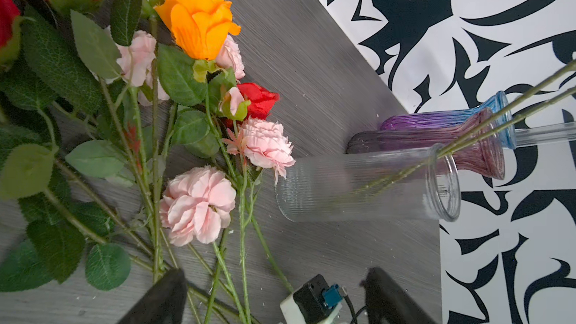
fingertips to the pink ruffled bloom at pixel (201, 194) along approach axis - 125 mm.
the big leaf at pixel (21, 274) depth (from camera) - 172 mm.
the big leaf at pixel (21, 274) left-right relation to gripper - Left.
